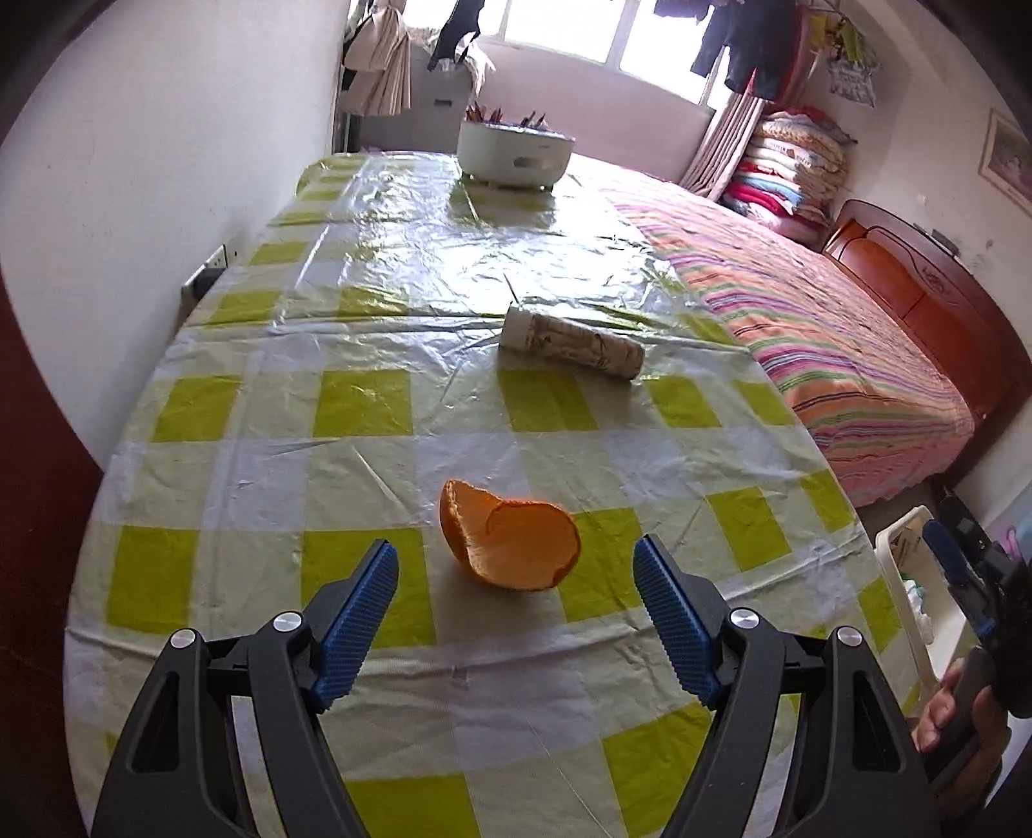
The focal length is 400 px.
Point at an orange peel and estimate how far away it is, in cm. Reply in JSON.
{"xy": [521, 545], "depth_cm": 15.1}
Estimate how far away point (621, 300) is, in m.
0.387
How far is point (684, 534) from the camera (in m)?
0.206
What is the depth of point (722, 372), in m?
0.337
